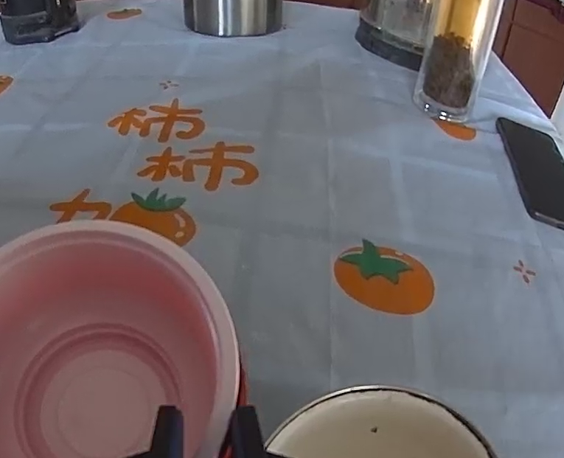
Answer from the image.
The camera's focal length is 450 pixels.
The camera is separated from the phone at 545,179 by 15 in.
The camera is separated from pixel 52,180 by 12 in.
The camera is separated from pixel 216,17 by 20 in.
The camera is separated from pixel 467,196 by 13 in.
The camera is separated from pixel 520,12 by 72 in.
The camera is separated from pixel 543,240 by 13 in.
